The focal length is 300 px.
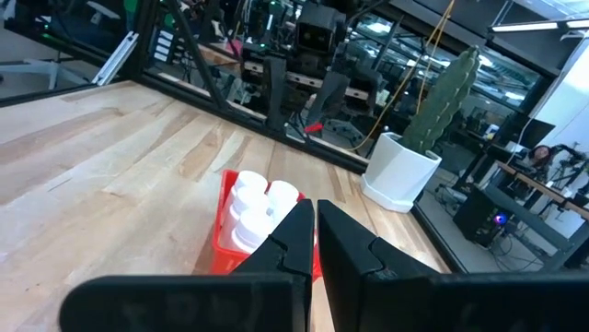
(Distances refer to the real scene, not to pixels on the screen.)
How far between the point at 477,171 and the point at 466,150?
29.0 cm

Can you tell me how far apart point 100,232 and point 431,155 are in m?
0.611

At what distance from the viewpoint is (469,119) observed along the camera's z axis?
13.315 ft

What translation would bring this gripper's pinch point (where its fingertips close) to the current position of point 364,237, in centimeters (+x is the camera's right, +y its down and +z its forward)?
(0.7, 0.0, -3.5)

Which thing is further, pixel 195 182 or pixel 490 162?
pixel 490 162

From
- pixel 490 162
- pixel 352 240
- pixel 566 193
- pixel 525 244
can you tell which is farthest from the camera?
pixel 490 162

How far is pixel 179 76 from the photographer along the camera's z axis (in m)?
0.774

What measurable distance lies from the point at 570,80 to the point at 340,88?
4728mm

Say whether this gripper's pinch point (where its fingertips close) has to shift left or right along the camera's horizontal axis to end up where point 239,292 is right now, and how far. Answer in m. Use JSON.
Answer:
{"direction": "left", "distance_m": 0.017}

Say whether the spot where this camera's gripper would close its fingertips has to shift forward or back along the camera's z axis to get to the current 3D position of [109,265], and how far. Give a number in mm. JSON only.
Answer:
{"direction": "forward", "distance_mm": 153}

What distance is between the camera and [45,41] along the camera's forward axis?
0.692 m

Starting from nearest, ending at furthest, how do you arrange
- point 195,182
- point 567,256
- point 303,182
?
1. point 195,182
2. point 303,182
3. point 567,256

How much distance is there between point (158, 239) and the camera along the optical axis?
31.1 cm

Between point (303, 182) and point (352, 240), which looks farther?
point (303, 182)

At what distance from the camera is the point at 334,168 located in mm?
745

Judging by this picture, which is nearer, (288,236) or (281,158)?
(288,236)

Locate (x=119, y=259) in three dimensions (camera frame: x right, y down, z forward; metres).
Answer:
(-0.159, 0.087, 0.271)

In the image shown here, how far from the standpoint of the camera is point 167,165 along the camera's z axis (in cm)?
44.2

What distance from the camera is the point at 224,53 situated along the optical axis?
69.59 inches

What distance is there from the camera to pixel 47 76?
241.5 centimetres

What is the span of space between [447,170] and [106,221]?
4.364 m

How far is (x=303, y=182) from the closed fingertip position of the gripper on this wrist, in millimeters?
488

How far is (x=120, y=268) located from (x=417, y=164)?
1.774 ft

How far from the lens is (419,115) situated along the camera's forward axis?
634 millimetres

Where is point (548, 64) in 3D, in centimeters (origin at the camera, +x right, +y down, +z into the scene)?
(339.8, -132.7, 394.2)

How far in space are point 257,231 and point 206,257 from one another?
0.302ft

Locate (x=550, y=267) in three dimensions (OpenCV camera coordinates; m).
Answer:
(2.107, 0.846, 2.428)
